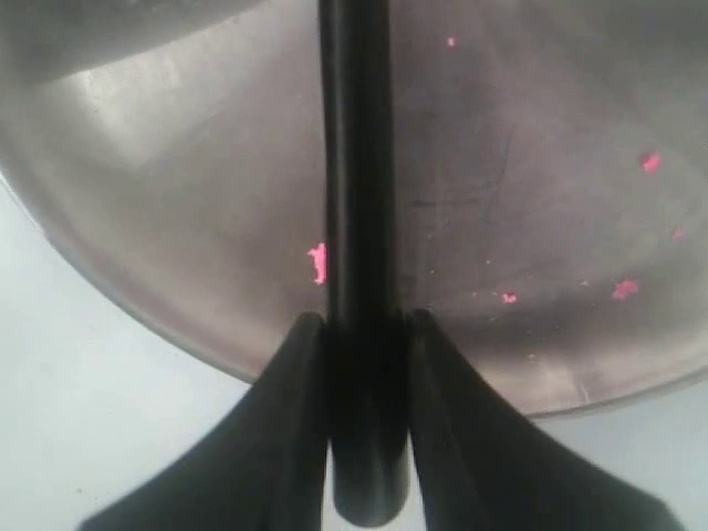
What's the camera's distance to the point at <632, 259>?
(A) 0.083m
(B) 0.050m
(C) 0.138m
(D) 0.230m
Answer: (C)
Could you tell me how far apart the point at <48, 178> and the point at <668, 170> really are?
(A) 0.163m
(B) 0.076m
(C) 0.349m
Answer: (A)
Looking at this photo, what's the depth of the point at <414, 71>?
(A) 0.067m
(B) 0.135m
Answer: (B)
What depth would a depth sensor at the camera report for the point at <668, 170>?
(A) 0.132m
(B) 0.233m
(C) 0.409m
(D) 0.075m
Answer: (A)
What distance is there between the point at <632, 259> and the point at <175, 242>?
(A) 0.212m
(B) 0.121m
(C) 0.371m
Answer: (B)
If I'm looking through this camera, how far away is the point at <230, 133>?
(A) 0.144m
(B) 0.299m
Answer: (A)
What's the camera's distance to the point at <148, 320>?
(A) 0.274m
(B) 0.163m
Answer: (B)
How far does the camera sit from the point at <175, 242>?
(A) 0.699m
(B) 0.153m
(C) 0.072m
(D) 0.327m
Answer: (B)
